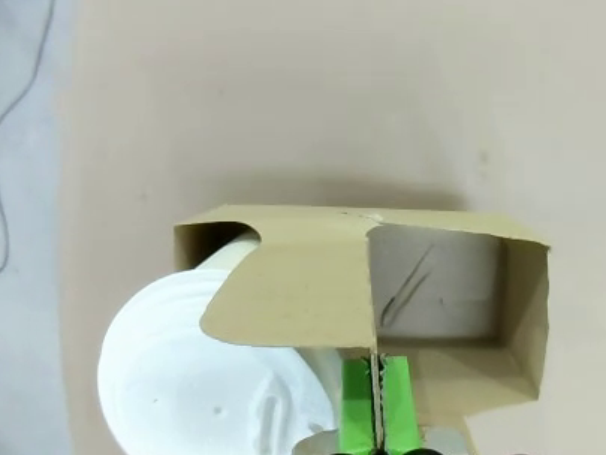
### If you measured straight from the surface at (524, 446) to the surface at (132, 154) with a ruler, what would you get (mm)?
About 398mm, straight-line.

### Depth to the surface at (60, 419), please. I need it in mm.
That's 1467mm.

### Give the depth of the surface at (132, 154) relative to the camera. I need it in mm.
Roughly 404mm from the viewpoint.

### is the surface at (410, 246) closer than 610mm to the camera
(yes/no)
yes

